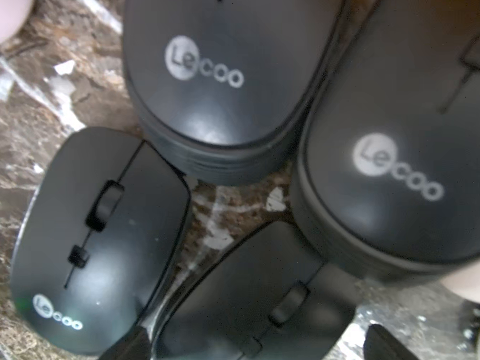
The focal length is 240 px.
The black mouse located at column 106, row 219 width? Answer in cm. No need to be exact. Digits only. 5
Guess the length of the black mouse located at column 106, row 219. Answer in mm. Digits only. 85
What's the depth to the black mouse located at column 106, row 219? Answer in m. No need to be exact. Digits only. 0.08
